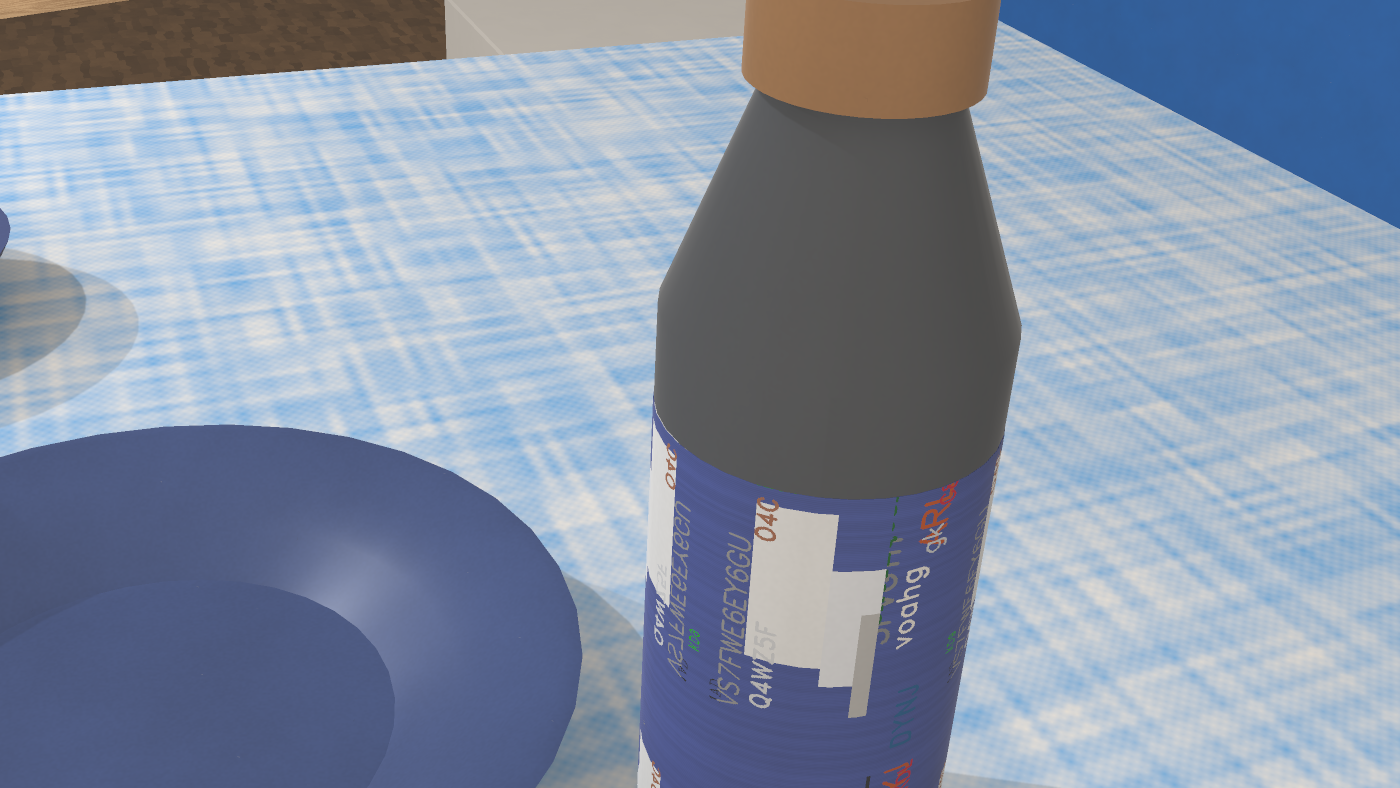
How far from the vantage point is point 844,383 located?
0.587 ft

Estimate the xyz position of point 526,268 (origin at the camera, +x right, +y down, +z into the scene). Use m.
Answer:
(-0.050, -0.036, 0.437)

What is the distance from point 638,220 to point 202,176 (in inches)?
5.56

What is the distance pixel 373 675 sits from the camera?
0.277 m

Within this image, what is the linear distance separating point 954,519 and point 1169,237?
1.034 feet

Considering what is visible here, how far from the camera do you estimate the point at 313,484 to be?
0.310 metres

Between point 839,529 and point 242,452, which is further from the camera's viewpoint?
point 242,452

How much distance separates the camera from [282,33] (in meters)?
3.608

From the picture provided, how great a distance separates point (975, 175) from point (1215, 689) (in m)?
0.152

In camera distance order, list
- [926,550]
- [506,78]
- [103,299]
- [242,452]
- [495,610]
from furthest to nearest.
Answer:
1. [506,78]
2. [103,299]
3. [242,452]
4. [495,610]
5. [926,550]

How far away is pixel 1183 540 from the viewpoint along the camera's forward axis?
1.099ft

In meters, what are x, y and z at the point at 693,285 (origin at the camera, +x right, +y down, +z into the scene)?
(-0.001, -0.014, 0.188)

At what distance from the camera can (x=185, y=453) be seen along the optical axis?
313 millimetres

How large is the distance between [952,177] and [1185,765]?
5.69 inches

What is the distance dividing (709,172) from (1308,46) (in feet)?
6.814

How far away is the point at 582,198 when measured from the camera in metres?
0.483

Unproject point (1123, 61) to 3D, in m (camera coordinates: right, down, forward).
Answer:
(0.719, -0.564, 2.565)

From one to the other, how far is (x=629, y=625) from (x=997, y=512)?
0.305 feet

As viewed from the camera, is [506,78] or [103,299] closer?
[103,299]

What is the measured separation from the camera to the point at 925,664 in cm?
20.6

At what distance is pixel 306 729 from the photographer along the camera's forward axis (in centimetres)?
26.4

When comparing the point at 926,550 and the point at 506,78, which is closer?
the point at 926,550

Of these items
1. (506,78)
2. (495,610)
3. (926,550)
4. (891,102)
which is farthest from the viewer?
(506,78)
